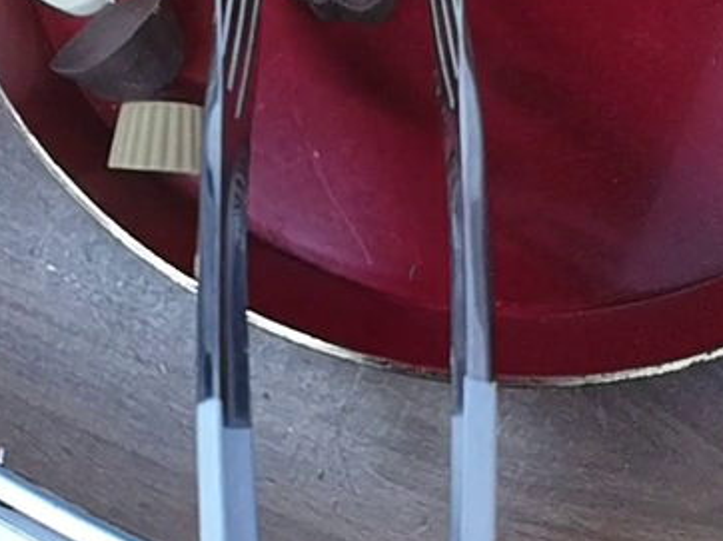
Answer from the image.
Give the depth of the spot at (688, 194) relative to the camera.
157mm

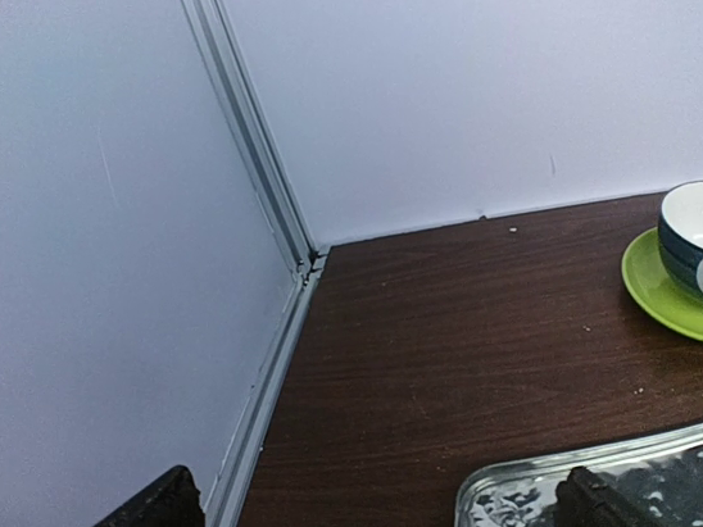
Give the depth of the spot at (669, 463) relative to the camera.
170mm

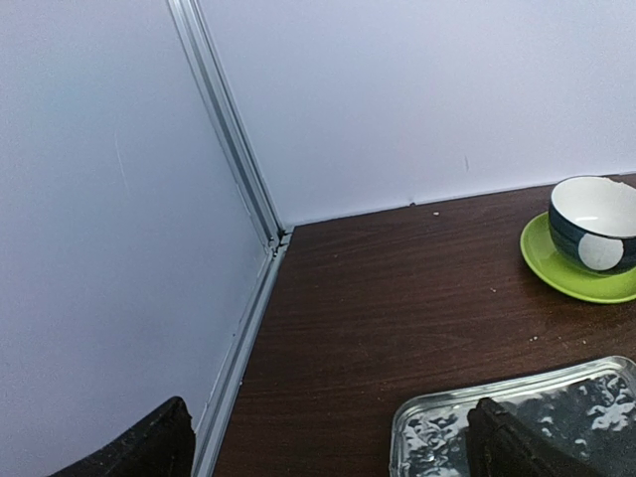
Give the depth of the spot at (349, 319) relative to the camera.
312mm

